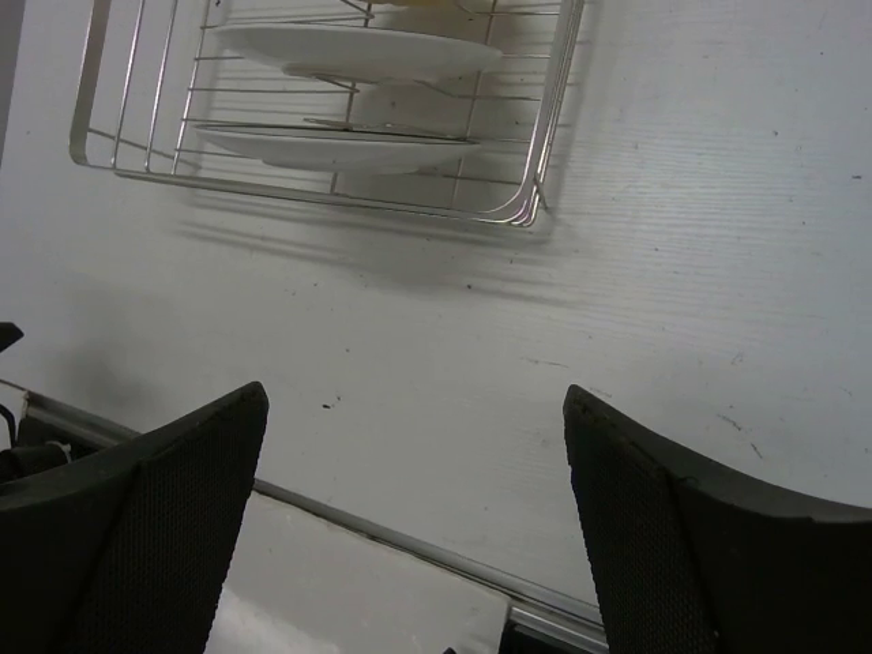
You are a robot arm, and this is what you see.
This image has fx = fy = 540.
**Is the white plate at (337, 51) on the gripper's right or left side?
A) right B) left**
B

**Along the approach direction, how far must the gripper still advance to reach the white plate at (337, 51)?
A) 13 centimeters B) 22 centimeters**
B

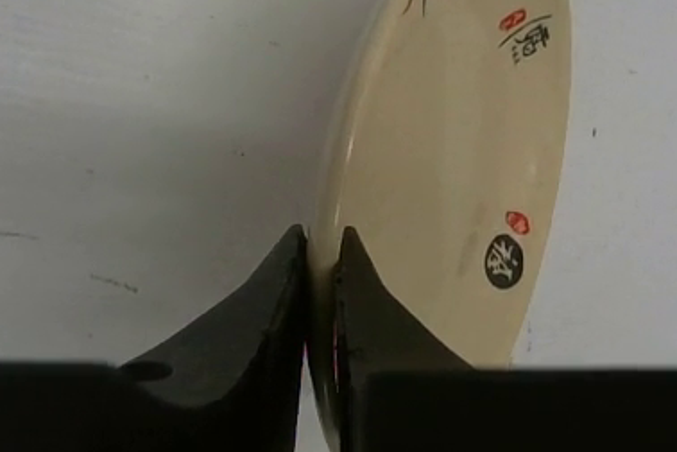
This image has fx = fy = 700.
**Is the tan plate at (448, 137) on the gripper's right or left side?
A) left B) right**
B

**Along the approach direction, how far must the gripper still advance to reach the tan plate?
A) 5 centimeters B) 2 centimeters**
A

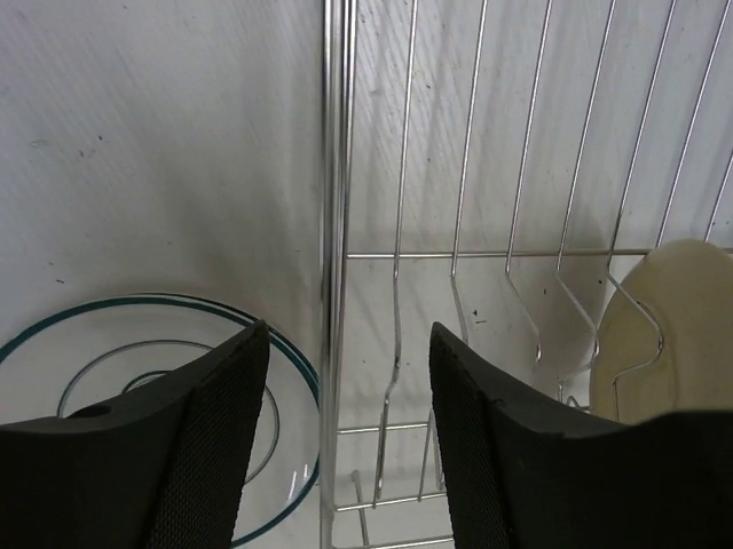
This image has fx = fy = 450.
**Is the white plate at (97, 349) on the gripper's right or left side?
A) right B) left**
B

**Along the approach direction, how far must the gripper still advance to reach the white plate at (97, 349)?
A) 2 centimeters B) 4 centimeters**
B

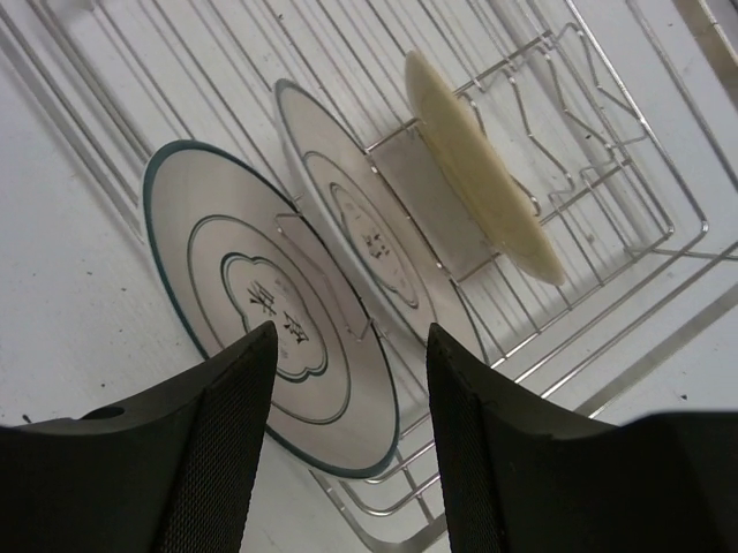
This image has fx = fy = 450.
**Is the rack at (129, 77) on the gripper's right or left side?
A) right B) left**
B

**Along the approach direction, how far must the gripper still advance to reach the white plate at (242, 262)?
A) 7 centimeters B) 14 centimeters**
A

